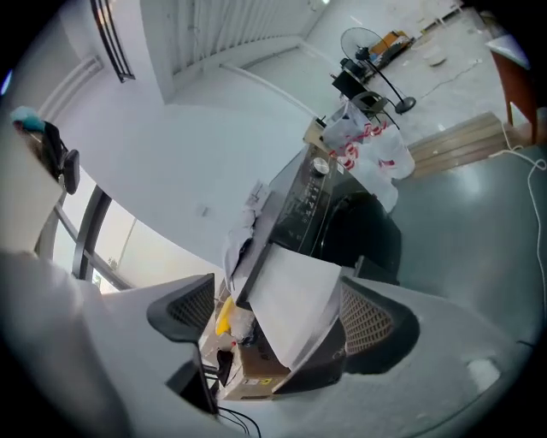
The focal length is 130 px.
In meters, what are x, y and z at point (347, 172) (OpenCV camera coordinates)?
(0.301, -0.168, 0.476)

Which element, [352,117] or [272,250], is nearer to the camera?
[272,250]

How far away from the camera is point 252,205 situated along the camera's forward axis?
0.605 meters

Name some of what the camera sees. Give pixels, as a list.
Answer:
- standing fan [367,48]
- drawer [291,294]

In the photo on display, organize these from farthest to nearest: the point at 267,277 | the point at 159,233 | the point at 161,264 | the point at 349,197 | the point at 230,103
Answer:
the point at 230,103
the point at 161,264
the point at 159,233
the point at 349,197
the point at 267,277

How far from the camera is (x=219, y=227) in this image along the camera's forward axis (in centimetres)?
107.1

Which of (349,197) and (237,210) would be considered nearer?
(349,197)

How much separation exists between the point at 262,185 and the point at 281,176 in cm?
9.7

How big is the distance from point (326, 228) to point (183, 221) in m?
1.102

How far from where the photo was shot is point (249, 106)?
1305 millimetres

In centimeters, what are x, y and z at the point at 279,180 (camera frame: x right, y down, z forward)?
(2.8, -15.2, 57.9)

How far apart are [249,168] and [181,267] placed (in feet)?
4.192

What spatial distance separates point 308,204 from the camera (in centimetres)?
37.6

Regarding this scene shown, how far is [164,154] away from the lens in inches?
37.28

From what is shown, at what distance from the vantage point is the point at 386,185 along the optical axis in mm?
798

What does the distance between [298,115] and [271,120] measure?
18.96 inches

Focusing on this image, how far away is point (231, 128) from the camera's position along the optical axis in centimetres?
119.8

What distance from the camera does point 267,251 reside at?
32.1cm
